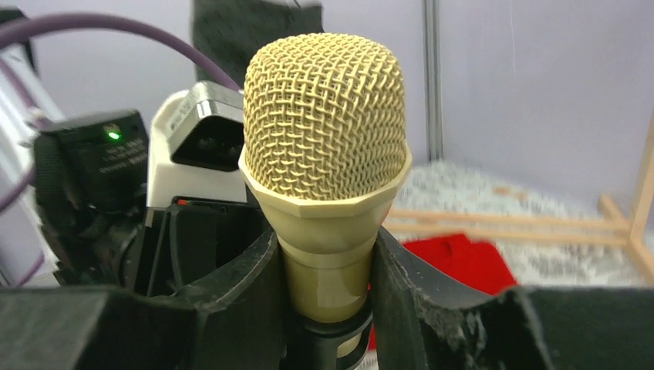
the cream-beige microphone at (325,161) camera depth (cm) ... 8.4
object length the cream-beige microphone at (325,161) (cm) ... 9.6
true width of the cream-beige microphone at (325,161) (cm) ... 4.5
